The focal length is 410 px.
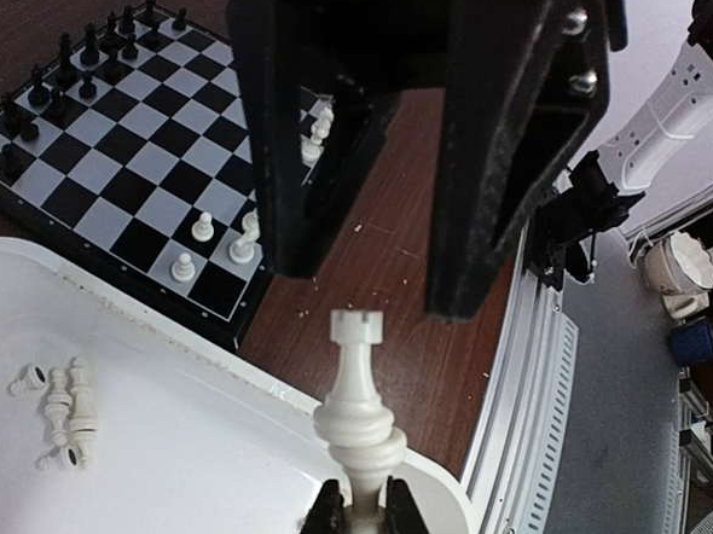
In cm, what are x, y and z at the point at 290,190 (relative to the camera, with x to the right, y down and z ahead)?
(-1.6, -1.9, 9.8)

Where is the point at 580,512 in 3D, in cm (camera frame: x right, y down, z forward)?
(25.0, 27.1, 34.8)

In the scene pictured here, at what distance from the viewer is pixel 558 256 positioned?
49.1cm

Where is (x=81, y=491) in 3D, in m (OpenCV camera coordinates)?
(-0.164, 0.130, 0.178)

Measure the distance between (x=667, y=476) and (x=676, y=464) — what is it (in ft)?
0.176

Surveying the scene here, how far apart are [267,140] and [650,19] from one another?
0.672 meters

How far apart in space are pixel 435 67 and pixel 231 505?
10.13 inches

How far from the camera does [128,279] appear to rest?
0.237 m

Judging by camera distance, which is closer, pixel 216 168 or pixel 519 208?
pixel 519 208

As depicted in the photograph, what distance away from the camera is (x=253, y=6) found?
89 millimetres

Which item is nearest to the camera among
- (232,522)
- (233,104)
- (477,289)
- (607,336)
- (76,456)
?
(477,289)

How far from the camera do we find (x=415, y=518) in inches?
2.79

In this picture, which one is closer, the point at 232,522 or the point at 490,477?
the point at 232,522

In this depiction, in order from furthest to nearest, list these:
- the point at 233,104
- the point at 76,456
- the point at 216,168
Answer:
the point at 233,104
the point at 216,168
the point at 76,456

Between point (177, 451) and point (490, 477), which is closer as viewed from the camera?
point (177, 451)

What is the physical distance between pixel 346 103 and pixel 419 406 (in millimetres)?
263

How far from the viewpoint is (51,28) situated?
294 mm

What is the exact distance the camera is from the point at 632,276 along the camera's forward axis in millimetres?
633

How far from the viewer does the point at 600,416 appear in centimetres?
42.6

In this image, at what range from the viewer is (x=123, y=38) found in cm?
30.9

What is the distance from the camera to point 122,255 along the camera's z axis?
241mm

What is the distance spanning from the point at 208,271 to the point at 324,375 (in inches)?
4.42

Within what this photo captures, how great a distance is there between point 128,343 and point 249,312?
0.089 m
